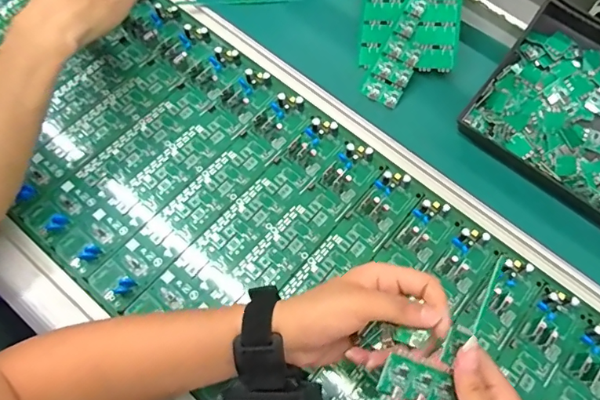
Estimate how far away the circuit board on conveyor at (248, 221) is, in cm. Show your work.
Endpoints: (134, 312), (334, 121)
Real span ≈ 27.9 cm
Apparent span = √((334 - 134)² + (312 - 121)²) = 277 px
Focal length ≈ 470 px
Distance = focal length × real span / apparent span = 470 × 27.9 / 277 = 47.3 cm
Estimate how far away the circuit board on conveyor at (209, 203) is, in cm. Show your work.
Endpoints: (99, 298), (303, 103)
Real span ≈ 28.7 cm
Apparent span = √((303 - 99)² + (298 - 103)²) = 282 px
Distance = focal length × real span / apparent span = 470 × 28.7 / 282 = 47.8 cm
